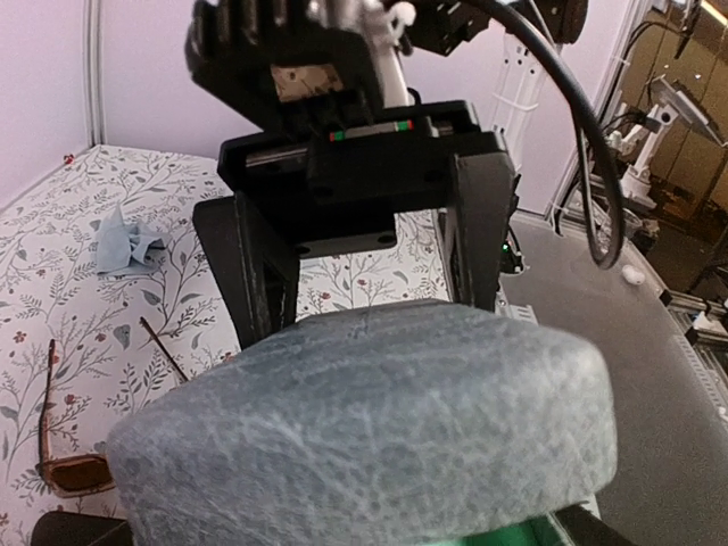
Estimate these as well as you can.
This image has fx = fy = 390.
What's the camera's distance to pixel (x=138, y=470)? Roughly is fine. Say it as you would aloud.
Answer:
forty-seven millimetres
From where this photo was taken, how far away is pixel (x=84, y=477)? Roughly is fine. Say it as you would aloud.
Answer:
two hundred three millimetres
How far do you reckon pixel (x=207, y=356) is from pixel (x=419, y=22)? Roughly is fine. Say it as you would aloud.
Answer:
three hundred twenty-eight millimetres
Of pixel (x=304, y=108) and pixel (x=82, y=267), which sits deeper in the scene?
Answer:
pixel (x=82, y=267)
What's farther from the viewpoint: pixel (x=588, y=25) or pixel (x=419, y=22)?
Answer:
pixel (x=588, y=25)
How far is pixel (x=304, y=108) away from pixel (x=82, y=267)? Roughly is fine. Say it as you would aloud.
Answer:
four hundred fifty-one millimetres
